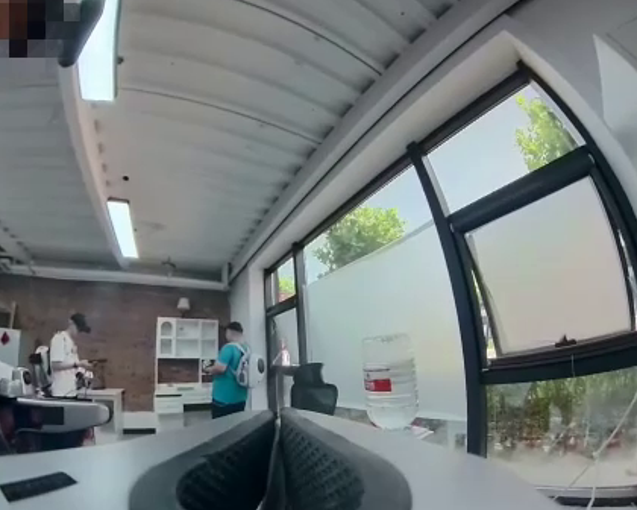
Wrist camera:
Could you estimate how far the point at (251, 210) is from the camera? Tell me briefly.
It's about 2.88 m away.
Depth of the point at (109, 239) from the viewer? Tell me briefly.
I'd estimate 2.35 m.
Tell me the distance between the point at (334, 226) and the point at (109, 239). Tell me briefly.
About 2.96 m.
